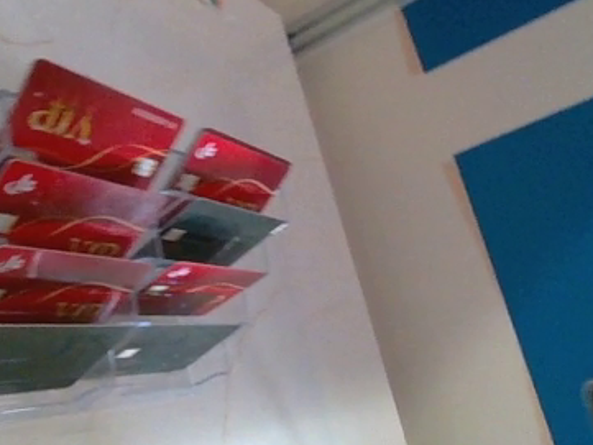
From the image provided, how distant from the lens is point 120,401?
34.4 centimetres

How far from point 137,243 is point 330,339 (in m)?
0.339

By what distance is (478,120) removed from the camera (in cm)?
77.3

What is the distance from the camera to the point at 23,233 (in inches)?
9.52

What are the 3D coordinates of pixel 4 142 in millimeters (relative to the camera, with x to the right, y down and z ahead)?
(-103, -28, 220)

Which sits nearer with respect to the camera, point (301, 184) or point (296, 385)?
point (296, 385)

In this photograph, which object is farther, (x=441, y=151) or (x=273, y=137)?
(x=441, y=151)

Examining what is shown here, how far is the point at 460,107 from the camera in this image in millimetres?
785

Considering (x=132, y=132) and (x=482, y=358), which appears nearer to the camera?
(x=132, y=132)

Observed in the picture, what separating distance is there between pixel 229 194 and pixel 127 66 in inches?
7.38

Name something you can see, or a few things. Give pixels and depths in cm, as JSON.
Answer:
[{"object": "credit cards", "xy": [92, 119], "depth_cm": 25.1}]

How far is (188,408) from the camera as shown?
39.3cm

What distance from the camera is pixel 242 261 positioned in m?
0.517

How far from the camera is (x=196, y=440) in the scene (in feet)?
1.270

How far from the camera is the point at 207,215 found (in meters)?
0.323

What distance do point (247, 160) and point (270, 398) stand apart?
8.46 inches

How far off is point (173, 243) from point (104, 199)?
0.071 metres

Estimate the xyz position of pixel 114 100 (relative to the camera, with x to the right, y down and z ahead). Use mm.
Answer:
(-73, -48, 255)
